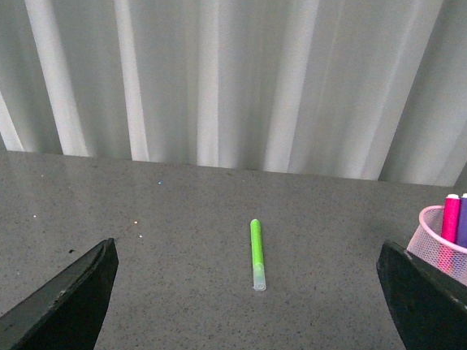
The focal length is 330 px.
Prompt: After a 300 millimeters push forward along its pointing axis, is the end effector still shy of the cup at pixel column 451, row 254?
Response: nope

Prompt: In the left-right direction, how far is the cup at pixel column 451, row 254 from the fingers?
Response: right: 26.7 centimeters

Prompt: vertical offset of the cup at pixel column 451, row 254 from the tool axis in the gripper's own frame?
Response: down: 18.9 centimeters

